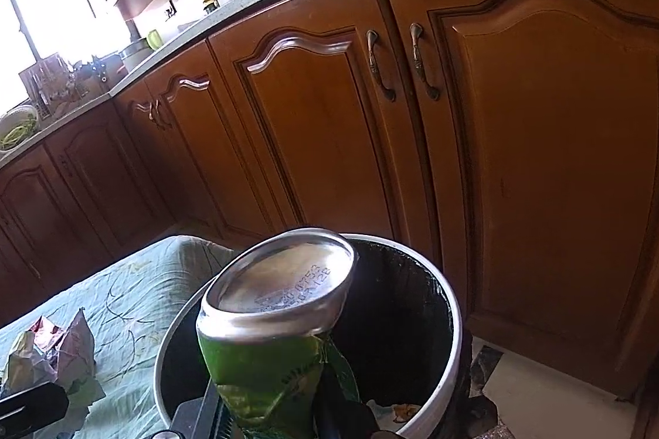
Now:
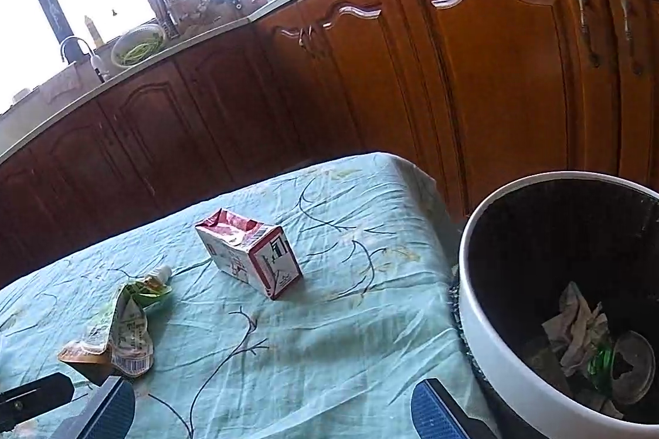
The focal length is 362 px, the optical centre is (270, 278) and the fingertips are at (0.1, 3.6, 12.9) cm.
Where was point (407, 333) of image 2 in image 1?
[139, 403]
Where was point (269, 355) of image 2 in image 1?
[70, 424]
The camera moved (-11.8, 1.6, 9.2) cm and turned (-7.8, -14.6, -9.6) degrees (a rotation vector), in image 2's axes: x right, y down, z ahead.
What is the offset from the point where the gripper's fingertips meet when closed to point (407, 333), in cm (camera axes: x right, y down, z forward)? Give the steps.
Same point in image 1: (139, 403)
Lens distortion: too large to triangulate
Depth ~ 18.9 cm
Right of the camera ~ 7.6 cm
Down from the camera ~ 3.0 cm
Offset = (right, down, depth) - fingertips = (7.6, 3.0, 18.9) - (0.1, 3.6, 12.9) = (7.5, -0.6, 6.0) cm
Is that point where the fingertips would close? no
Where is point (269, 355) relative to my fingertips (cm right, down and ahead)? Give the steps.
Same point in image 1: (70, 424)
Lens distortion: too large to triangulate
Depth ~ 22.2 cm
Right of the camera = (x - centre x) * depth / focal length = (269 - 270) * 22.2 / 362 = -0.1 cm
Down from the camera = (y - centre y) * depth / focal length = (355 - 278) * 22.2 / 362 = 4.7 cm
Offset = (right, down, depth) - fingertips = (-0.1, 4.7, 22.2) - (0.1, 3.6, 12.9) = (-0.2, 1.1, 9.3) cm
Is that point where the fingertips would close? no
